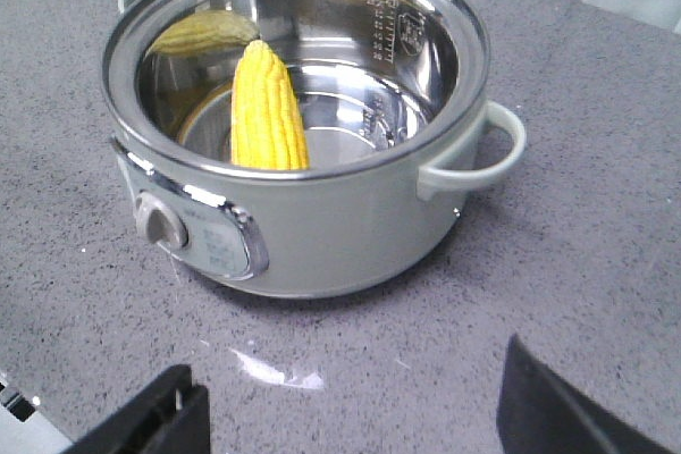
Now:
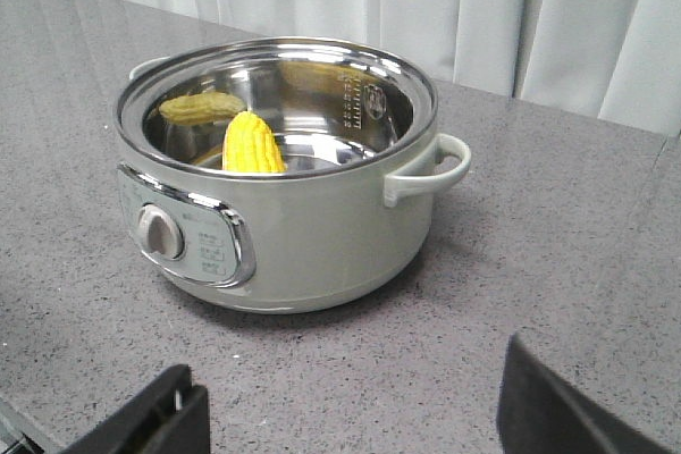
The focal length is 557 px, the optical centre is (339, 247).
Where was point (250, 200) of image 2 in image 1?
[261, 200]
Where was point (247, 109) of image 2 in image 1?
[260, 36]
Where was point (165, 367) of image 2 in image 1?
[173, 355]
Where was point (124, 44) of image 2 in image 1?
out of view
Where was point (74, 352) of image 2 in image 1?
[81, 331]
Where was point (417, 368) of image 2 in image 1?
[443, 364]
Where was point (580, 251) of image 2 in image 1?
[636, 218]
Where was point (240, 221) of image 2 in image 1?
[249, 219]
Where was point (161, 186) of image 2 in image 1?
[159, 177]
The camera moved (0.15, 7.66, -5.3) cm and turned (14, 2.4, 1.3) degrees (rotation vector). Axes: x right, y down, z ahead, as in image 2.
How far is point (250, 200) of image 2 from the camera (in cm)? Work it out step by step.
Same point in image 1: (261, 200)
Lens distortion: small
Without the rotation = (261, 200) rotated by (-14, -2.4, -1.3) degrees = (237, 339)
Disparity in y = 339 − 200 = 139 px
Pixels from centre = 339 − 247 = 92 px
Depth = (focal length × move down − pixels from centre × move ahead) / disparity = (557 × 7.66 − 92 × (-5.3)) / 139 = (4266.62 − (-487.6)) / 139 = 4754.22 / 139 = 34.2 cm
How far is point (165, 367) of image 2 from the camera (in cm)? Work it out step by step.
Same point in image 1: (173, 355)
Lens distortion: small
Without the rotation = (173, 355) rotated by (-14, -2.4, -1.3) degrees = (136, 514)
Disparity in y = 514 − 367 = 147 px
Pixels from centre = 514 − 247 = 267 px
Depth = (focal length × move down − pixels from centre × move ahead) / disparity = (557 × 7.66 − 267 × (-5.3)) / 147 = (4266.62 − (-1415.1)) / 147 = 5681.72 / 147 = 38.7 cm
